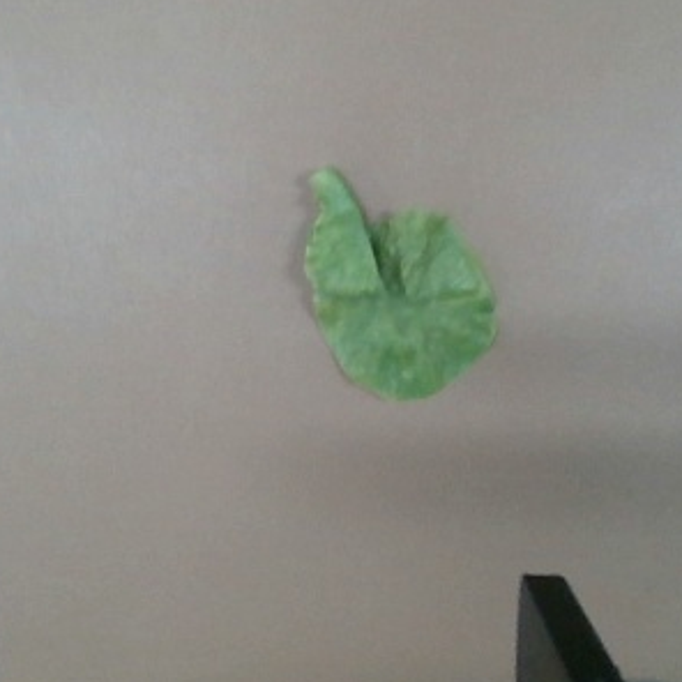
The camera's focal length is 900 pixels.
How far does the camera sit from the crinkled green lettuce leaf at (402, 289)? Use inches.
21.1 in.
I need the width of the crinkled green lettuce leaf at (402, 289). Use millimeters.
97 mm.
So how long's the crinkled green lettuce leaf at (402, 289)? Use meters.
0.142 m.
